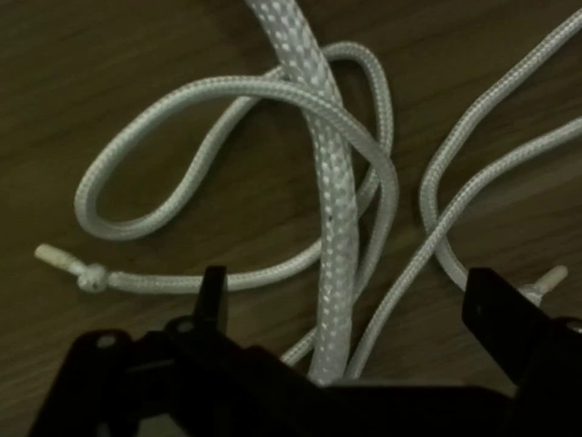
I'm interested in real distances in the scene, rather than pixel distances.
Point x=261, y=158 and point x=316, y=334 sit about 8 cm from each other.
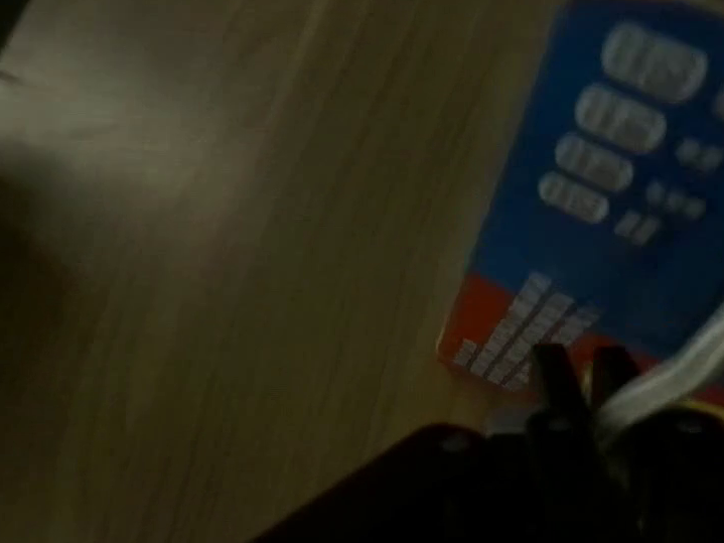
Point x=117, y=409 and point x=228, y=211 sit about 9 cm from each other.
